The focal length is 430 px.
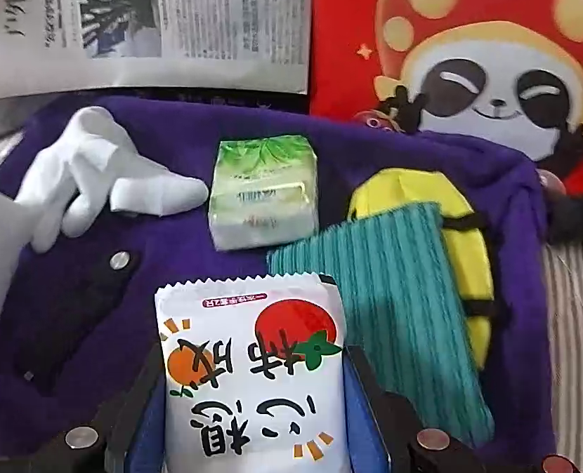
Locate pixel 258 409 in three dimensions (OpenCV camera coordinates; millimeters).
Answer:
(-8, 43, 101)

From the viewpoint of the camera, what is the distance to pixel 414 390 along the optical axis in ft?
0.478

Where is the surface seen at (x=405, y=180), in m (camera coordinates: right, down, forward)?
(0.060, -0.029, 0.221)

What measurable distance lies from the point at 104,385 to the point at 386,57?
23.1 cm

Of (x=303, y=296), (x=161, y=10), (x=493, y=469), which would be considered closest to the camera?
(x=493, y=469)

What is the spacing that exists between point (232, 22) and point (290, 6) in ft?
0.120

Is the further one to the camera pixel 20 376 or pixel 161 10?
pixel 161 10

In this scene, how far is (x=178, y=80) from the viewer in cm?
26.6

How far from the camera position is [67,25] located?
0.792 ft

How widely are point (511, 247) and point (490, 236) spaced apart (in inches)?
0.79

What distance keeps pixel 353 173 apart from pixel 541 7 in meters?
0.152

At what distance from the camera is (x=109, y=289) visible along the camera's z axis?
0.216 meters

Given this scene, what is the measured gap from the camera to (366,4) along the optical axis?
0.210 metres

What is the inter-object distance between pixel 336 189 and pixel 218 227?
0.262ft

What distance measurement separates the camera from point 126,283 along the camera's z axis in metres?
0.219

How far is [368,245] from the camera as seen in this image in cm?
19.4

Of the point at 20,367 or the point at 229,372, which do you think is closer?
the point at 229,372

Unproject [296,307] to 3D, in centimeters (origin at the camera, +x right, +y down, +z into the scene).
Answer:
(0.1, 2.0, 11.9)

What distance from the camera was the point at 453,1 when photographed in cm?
19.2

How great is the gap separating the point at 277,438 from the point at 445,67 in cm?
20.9

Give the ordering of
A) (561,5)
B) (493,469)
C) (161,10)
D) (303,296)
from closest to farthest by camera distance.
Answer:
(493,469)
(303,296)
(561,5)
(161,10)

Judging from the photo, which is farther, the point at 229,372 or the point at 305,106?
the point at 305,106

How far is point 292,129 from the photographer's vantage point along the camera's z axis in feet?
0.857
